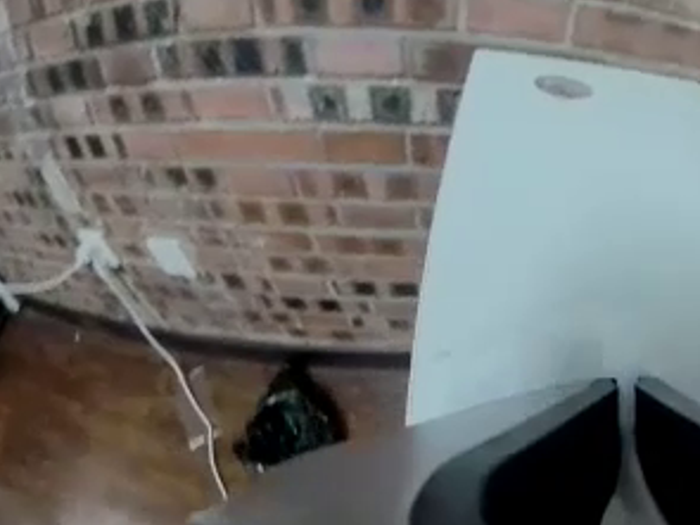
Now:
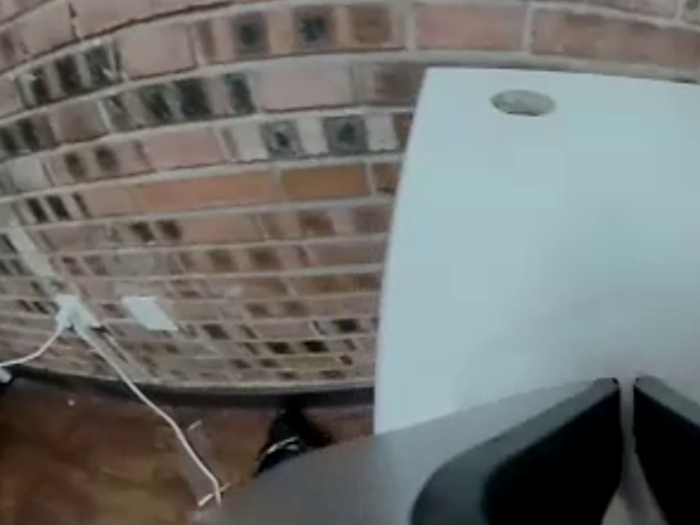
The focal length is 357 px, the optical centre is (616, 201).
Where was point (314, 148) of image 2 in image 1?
[358, 114]
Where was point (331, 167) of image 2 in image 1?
[371, 133]
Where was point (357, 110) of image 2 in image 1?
[404, 82]
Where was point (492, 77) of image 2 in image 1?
[535, 63]
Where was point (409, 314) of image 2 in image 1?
[453, 245]
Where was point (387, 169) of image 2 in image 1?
[426, 141]
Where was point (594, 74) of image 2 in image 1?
[628, 70]
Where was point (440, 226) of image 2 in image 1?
[484, 179]
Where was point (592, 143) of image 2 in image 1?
[623, 128]
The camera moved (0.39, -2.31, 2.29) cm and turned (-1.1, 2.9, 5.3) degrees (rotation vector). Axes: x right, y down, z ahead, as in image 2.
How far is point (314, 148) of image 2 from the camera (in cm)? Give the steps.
Same point in image 1: (358, 114)
Lens distortion: too large to triangulate
Depth ≈ 34.9 cm
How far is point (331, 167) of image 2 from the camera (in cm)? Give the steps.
Same point in image 1: (371, 133)
Lens distortion: too large to triangulate
Depth ≈ 37.1 cm
